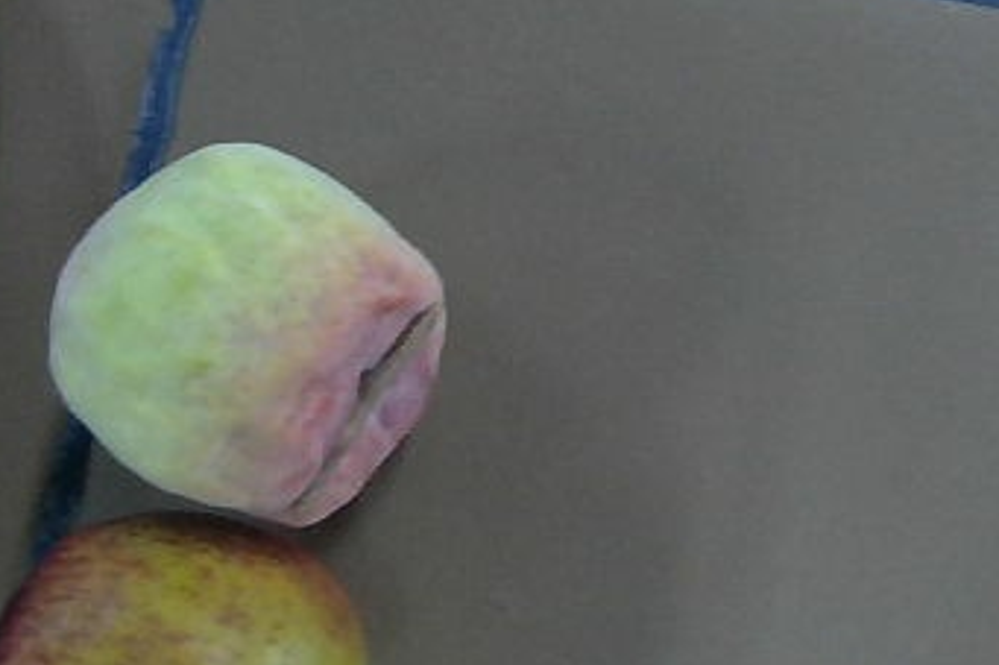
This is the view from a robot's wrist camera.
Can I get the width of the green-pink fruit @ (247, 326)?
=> 7.8 centimetres.
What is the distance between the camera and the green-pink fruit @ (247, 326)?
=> 25.1 centimetres.
